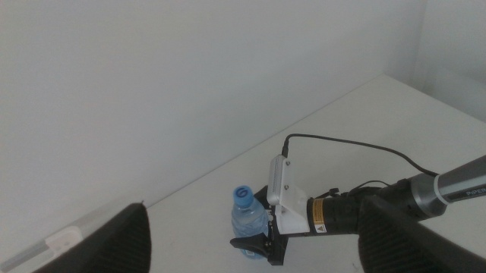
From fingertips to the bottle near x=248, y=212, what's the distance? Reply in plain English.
Right now, the bottle near x=248, y=212 is 427 mm from the gripper tips.
